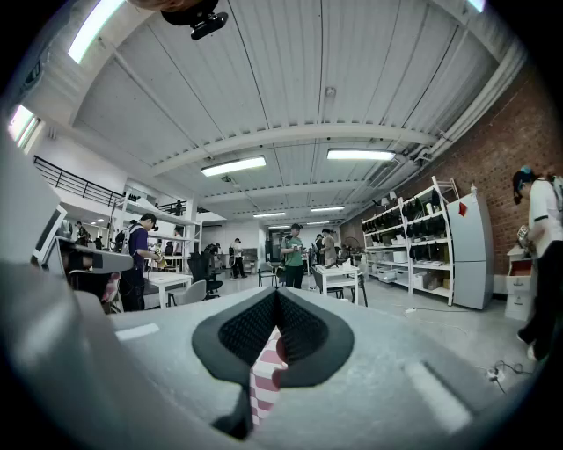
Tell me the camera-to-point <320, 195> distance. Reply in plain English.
Point <320, 195> has a depth from the camera of 13.6 ft.

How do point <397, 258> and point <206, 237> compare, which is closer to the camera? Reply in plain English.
Point <397, 258> and point <206, 237> differ in depth, and the closer of them is point <397, 258>.

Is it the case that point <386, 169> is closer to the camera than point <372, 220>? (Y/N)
Y.

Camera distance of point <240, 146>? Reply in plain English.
Seen from the camera, point <240, 146> lies at a depth of 5.9 ft.

